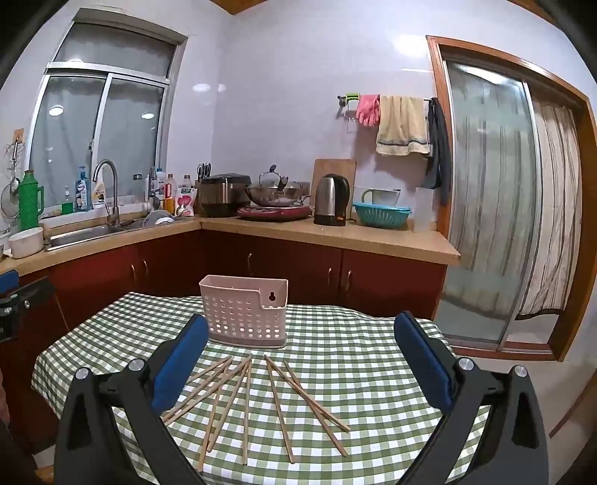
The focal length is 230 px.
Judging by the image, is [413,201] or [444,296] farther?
[444,296]

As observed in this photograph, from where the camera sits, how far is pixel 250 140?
4.982 feet

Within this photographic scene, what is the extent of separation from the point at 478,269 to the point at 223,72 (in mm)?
2593

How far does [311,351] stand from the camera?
478 mm

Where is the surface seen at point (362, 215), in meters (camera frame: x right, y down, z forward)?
(0.297, -0.175, 1.055)

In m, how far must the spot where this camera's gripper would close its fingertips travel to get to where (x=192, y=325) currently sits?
0.06

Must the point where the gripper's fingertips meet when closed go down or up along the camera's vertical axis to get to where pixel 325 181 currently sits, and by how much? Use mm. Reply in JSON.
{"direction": "up", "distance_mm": 354}

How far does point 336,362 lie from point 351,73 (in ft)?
5.04

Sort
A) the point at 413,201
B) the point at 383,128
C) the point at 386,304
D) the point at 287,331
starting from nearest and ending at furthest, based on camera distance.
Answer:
the point at 287,331, the point at 386,304, the point at 383,128, the point at 413,201

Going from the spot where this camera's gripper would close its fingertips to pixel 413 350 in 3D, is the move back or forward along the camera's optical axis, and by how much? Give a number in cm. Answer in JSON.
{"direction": "back", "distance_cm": 3.9}

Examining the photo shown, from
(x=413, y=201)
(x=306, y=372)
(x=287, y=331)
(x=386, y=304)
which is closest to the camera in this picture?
(x=306, y=372)

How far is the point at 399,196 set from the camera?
3.837ft

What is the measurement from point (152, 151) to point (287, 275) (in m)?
1.46

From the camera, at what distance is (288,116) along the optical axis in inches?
53.35

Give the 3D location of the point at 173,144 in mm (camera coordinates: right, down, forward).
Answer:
(-930, -791, 1362)

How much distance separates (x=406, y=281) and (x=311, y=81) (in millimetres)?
1370

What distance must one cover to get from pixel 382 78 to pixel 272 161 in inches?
36.62

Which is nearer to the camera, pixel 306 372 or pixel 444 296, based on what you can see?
pixel 306 372

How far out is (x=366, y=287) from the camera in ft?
2.59

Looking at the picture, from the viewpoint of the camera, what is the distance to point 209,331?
0.48m

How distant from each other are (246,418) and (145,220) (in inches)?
43.17

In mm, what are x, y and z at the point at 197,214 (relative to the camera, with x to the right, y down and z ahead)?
(-639, -234, 1315)

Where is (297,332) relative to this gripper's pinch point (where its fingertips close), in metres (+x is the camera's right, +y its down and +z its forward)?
(-0.008, 0.163, 0.420)

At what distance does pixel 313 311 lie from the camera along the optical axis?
0.67 meters

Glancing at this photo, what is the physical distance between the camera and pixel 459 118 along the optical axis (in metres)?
1.07

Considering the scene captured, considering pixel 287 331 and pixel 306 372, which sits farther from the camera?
pixel 287 331

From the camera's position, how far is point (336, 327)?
573 millimetres
